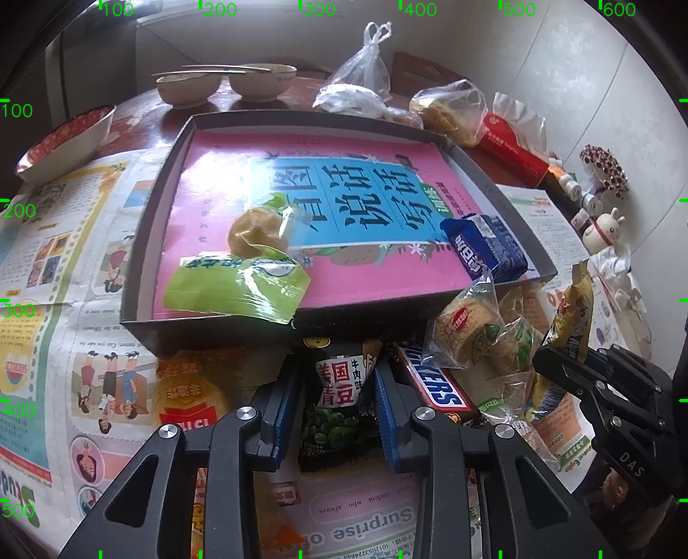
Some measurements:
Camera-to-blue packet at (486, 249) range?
17.0 cm
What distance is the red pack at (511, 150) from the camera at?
38.5 cm
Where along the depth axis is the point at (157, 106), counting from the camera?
29.6 cm
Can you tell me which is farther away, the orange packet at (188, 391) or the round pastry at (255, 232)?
The round pastry
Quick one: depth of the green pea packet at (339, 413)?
10.3 cm
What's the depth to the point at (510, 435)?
6.2 cm
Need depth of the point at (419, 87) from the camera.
87.4 cm
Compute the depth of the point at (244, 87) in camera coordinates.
29.5 cm
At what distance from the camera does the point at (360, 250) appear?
17.1 cm
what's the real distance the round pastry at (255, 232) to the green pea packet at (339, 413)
9.2 cm
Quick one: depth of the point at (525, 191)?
34.8 cm
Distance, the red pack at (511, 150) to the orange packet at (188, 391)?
59.3 cm
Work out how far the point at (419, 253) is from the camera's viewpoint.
18.3 cm
